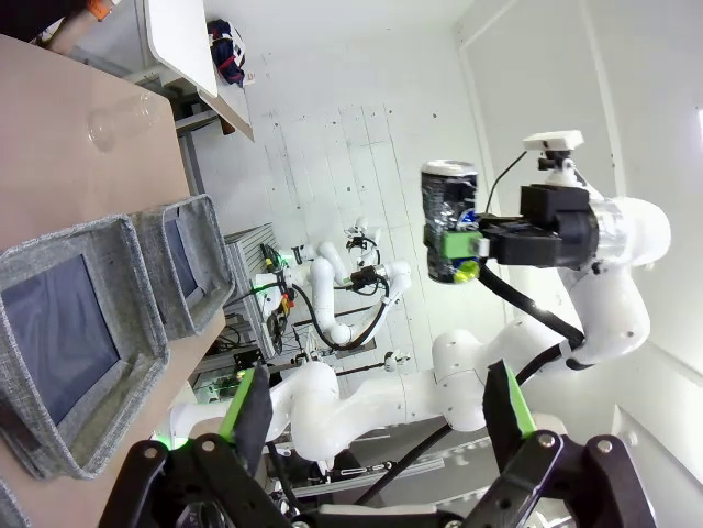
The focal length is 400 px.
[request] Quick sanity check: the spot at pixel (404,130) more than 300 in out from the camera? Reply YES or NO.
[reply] NO
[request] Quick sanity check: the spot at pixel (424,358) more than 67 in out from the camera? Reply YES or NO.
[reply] YES
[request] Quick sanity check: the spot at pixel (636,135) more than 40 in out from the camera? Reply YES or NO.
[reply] YES
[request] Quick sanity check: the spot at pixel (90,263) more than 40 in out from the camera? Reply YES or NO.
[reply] NO
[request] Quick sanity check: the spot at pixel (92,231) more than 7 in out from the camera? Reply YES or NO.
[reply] YES
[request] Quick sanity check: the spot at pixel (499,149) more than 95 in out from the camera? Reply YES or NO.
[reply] YES
